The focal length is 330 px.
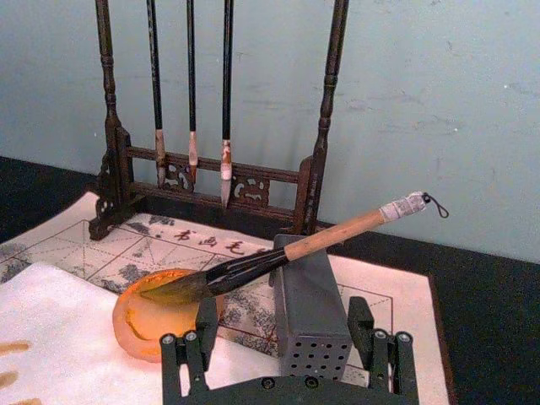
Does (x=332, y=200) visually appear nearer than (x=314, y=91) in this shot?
No

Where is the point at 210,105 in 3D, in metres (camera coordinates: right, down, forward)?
(-0.085, -0.144, 0.488)

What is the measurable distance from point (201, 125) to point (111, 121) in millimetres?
144

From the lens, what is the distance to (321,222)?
0.496m

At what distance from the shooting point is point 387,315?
318mm

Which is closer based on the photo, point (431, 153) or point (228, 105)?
point (228, 105)

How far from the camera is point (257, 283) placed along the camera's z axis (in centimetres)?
35.0

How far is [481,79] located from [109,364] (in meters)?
0.462

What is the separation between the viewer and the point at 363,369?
268mm

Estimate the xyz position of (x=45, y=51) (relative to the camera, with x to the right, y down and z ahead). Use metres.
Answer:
(-0.372, -0.254, 0.550)

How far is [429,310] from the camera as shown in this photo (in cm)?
32.6

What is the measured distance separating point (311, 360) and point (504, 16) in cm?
38.8

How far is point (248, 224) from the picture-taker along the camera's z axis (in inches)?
18.12

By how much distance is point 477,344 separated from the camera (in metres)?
0.297

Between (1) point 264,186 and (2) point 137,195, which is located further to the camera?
(2) point 137,195

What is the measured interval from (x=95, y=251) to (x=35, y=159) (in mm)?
391

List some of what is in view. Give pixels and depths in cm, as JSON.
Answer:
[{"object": "brush", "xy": [295, 248], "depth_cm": 26.8}, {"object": "inkstone", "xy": [156, 316], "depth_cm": 27.4}]

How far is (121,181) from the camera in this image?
42.0 centimetres
